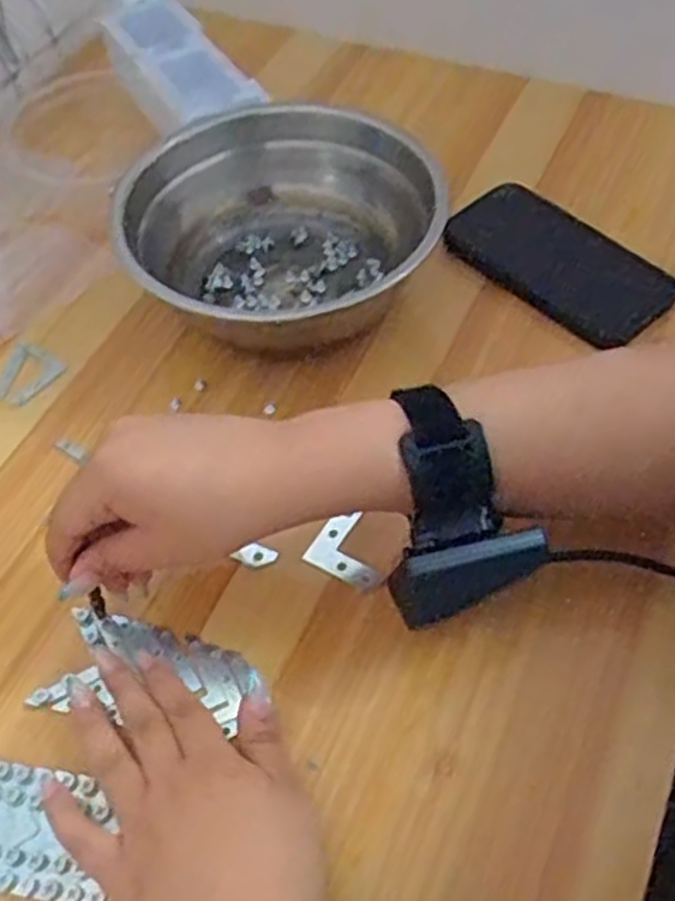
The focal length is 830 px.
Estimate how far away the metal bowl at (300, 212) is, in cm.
51.7
